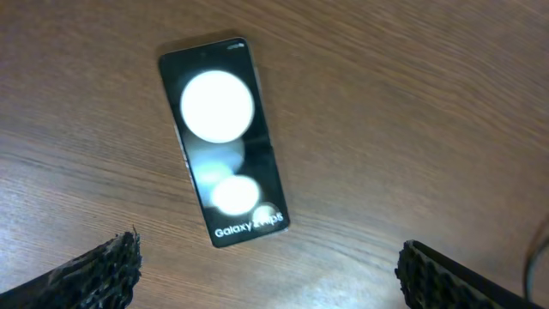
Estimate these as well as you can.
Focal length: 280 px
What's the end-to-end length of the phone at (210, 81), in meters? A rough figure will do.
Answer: around 0.16 m
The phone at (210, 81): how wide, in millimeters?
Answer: Around 71 mm, I'd say.
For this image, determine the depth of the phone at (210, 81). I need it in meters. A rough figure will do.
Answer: About 0.22 m.
